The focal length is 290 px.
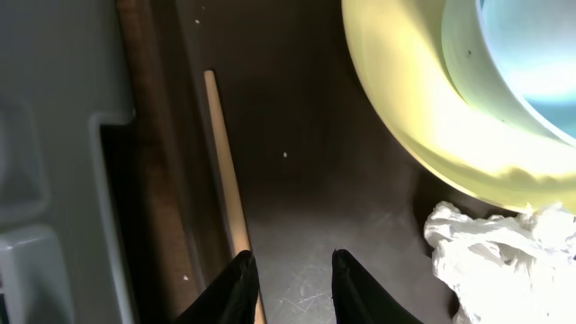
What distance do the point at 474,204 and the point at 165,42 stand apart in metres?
0.170

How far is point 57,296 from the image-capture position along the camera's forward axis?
0.088m

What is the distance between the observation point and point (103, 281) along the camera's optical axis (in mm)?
104

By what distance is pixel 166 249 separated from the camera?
144 millimetres

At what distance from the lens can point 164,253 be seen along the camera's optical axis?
0.473ft

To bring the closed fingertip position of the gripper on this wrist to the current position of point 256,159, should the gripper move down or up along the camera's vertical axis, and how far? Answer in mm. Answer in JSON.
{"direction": "up", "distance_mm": 35}

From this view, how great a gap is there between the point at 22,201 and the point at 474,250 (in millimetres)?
159

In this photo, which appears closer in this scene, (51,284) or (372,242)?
(51,284)

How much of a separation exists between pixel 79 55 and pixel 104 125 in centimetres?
2.9

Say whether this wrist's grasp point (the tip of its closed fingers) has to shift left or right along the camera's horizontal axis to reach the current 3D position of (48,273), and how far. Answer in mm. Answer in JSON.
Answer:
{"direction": "left", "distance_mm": 72}

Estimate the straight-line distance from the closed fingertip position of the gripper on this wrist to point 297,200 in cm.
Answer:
5.0

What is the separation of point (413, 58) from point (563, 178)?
0.284ft

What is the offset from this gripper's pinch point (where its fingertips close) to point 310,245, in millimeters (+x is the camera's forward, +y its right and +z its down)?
(47, 11, 7)

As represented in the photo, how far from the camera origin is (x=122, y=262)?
0.115m

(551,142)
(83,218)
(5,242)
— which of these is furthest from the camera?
(551,142)

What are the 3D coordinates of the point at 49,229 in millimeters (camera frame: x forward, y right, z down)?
(89, -74, 20)

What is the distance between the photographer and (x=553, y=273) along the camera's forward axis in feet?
0.371

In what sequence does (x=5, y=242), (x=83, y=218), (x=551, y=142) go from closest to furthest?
(x=5, y=242) < (x=83, y=218) < (x=551, y=142)

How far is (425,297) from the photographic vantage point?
0.141 metres

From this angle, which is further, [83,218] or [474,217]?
[474,217]

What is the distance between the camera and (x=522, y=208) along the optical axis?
0.119 meters

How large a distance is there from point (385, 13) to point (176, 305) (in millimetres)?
173

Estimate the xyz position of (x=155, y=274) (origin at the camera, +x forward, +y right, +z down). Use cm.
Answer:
(14.4, -6.7, 5.6)

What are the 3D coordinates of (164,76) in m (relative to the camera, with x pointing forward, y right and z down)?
(0.143, -0.062, -0.042)

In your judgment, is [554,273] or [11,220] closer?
[11,220]

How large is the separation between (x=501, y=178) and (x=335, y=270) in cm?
9.6

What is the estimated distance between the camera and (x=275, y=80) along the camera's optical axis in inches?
5.58
